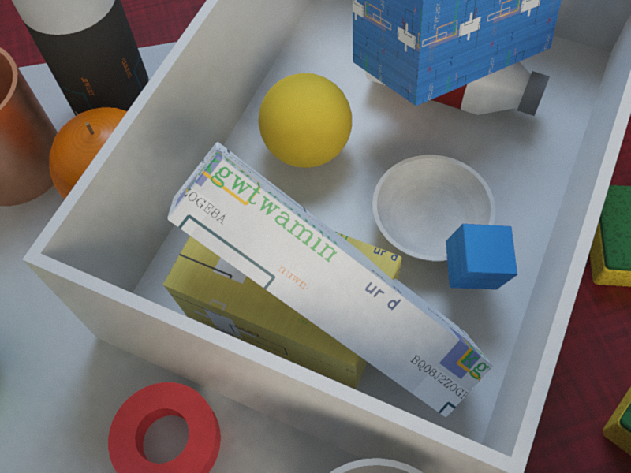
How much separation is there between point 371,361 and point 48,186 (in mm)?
286

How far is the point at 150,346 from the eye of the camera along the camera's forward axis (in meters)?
0.396

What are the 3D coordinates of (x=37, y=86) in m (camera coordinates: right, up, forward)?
(-0.227, 0.122, 0.553)

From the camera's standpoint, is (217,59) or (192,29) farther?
(217,59)

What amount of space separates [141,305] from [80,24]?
0.654 ft

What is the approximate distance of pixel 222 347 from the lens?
0.320m

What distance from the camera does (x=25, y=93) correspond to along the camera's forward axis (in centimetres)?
45.1

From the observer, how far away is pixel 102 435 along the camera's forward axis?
42.1 centimetres

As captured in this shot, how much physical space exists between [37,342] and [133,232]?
4.01 inches

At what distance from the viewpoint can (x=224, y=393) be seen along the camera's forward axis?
42.4 cm

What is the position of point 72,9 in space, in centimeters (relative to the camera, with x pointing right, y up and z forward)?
(-14.7, 13.8, 41.2)

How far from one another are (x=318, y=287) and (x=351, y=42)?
11.07 inches

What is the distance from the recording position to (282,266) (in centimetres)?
34.7

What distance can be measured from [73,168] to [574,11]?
393 mm

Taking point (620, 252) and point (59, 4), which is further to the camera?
point (620, 252)

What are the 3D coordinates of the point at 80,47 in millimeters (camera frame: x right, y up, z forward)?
(-151, 122, 438)

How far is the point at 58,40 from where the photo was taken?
0.430 metres

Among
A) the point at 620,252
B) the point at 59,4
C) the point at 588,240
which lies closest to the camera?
the point at 588,240

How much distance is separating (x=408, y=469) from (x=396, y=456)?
52mm

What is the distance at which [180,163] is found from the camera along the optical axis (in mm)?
459

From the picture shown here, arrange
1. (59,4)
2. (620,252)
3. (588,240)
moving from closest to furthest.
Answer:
(588,240)
(59,4)
(620,252)

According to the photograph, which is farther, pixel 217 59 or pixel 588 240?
pixel 217 59

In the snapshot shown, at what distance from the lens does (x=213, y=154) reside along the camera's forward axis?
1.124 feet
